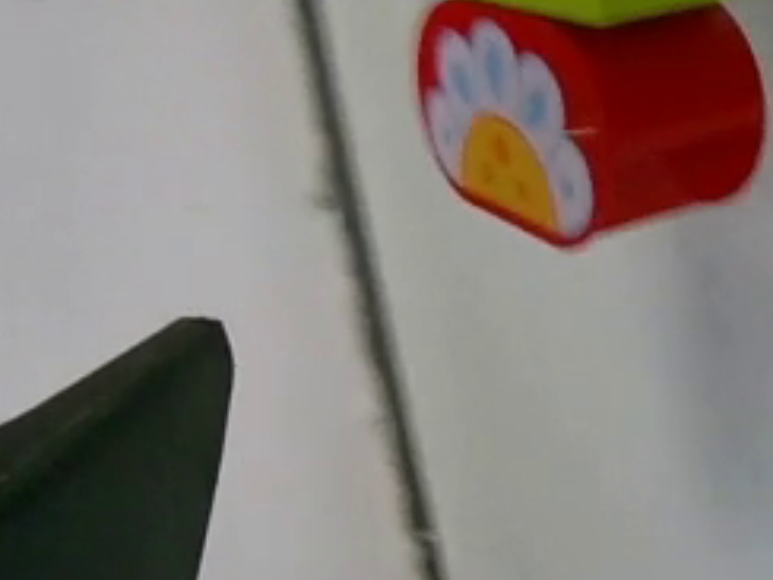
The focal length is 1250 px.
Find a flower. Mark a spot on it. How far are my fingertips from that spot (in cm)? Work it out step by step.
Where the fingertips would meet: at (547, 352), depth ~ 14.9 cm
Flower: at (502, 118), depth ~ 20.3 cm
Ahead = object depth - fingertip depth = 20.3 - 14.9 = 5.4 cm
Right of the fingertips ~ -0.8 cm
Down from the fingertips ~ -3.0 cm
Straight-line distance = sqrt(ahead**2 + right**2 + down**2) = sqrt(5.4**2 + (-0.8)**2 + (-3.0)**2) = 6.2 cm
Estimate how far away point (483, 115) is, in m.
0.208
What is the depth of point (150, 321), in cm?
41.1
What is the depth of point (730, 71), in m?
0.192
